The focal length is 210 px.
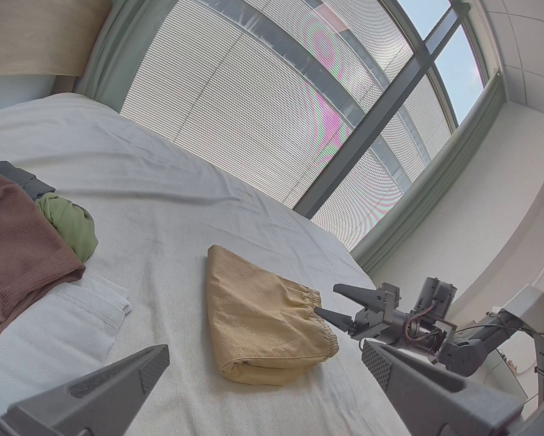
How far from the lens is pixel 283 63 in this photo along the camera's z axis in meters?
1.062

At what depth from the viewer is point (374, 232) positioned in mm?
1791

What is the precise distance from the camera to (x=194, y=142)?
112.8cm

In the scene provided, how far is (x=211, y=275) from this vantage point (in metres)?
0.346

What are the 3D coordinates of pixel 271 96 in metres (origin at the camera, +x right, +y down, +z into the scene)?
(0.004, -0.712, 1.142)

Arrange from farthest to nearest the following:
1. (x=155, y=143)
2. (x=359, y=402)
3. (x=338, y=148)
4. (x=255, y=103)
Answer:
(x=338, y=148)
(x=255, y=103)
(x=155, y=143)
(x=359, y=402)

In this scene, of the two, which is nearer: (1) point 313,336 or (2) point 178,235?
(1) point 313,336

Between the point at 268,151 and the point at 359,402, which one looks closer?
the point at 359,402

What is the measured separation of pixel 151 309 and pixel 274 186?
126.4cm

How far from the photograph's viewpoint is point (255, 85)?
108.4 centimetres

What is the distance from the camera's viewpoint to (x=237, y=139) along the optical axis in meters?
1.207

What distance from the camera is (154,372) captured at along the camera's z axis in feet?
0.212

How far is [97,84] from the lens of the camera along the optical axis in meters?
0.708

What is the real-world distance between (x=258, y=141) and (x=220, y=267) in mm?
1041

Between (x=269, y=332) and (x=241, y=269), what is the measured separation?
0.151 m

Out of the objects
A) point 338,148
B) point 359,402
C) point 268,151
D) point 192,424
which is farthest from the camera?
point 338,148

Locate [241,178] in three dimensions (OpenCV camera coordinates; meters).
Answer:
(-0.196, -0.261, 1.337)

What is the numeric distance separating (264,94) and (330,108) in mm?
460

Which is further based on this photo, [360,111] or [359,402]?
[360,111]

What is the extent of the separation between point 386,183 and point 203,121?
146.3cm

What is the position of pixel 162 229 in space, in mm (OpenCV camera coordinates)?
(-224, 20, 393)

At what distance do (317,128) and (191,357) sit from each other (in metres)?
1.419

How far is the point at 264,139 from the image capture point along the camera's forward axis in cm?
126.2
